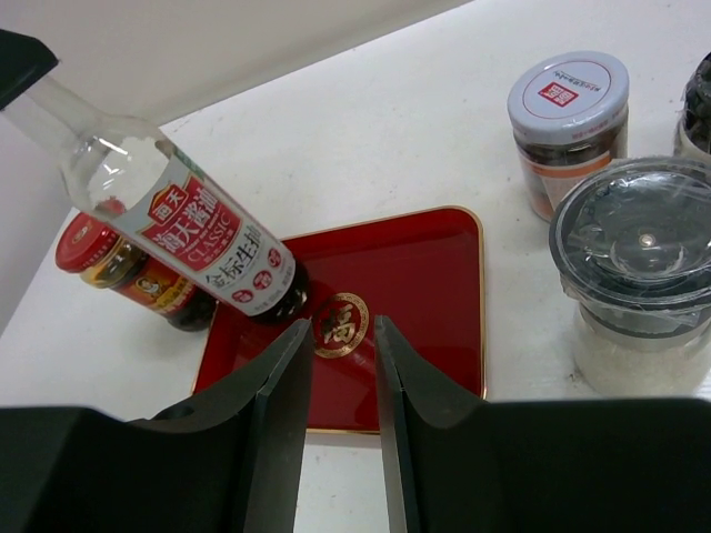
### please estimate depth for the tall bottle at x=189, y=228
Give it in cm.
27.8

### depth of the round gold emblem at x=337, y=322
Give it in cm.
34.8

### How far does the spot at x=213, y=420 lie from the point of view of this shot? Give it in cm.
6.6

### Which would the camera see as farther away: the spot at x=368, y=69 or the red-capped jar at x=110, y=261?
spot at x=368, y=69

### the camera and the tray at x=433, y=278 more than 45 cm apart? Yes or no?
No

